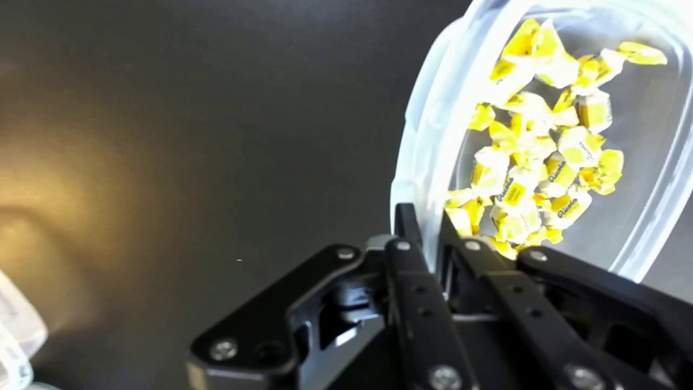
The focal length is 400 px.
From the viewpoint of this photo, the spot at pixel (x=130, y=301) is 15 in away.
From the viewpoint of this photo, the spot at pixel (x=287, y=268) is 13 in away.
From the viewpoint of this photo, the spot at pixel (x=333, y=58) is 10 in away.
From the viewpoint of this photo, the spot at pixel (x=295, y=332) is 4 in away.
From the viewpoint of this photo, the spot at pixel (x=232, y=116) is 11 in away.
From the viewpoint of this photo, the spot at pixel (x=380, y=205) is 12 in away.
